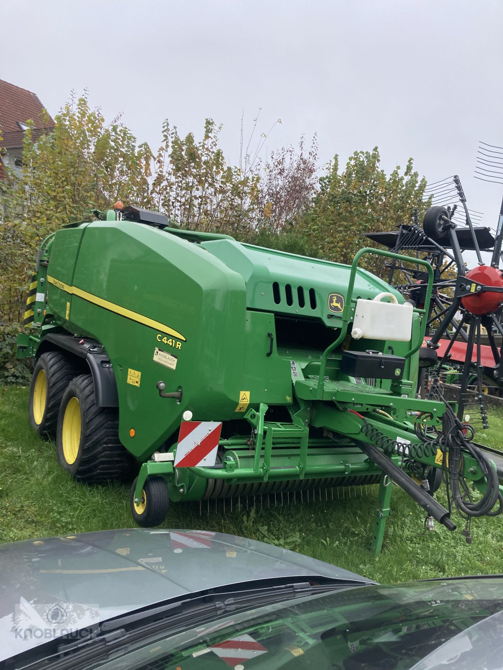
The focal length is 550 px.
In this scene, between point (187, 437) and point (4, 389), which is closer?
point (187, 437)

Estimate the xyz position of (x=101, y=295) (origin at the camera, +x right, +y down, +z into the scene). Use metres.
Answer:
(-1.21, -0.32, 4.40)

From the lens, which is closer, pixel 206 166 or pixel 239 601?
pixel 239 601

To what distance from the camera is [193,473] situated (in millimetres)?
3297

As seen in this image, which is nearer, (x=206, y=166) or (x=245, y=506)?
(x=245, y=506)

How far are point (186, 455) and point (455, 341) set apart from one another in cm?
970

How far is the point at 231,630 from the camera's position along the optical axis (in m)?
1.34

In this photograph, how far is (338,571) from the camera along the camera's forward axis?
202 cm

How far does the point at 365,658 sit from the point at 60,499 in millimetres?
3422

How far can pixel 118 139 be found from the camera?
9891mm

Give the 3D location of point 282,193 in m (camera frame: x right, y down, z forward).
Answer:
(0.84, -3.80, 14.68)

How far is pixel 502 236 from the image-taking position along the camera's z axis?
605 centimetres

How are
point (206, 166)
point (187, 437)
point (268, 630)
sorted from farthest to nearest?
point (206, 166) > point (187, 437) > point (268, 630)

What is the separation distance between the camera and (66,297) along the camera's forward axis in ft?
17.1

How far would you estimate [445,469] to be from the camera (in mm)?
3109

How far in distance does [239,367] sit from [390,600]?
2.06 meters

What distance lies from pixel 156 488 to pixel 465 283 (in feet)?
12.7

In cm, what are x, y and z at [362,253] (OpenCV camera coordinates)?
(65, -48, 321)

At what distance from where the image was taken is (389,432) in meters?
3.38

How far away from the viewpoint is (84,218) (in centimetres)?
874

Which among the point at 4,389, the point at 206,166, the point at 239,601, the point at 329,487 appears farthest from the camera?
the point at 206,166

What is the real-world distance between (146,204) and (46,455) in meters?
6.35

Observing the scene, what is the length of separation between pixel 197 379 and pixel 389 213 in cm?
958
